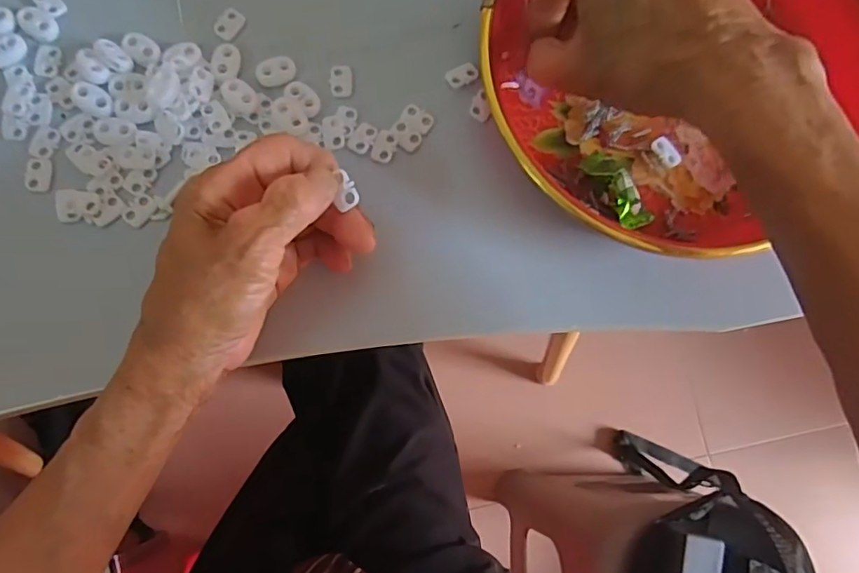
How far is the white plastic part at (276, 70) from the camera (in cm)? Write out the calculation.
Edges: (255, 72), (296, 72)
True size ≈ 2.3 cm
Size in the image = 296 - 255 = 41 px
Focal length ≈ 560 px
Depth = focal length * true size / size in the image = 560 * 2.3 / 41 = 31.4 cm
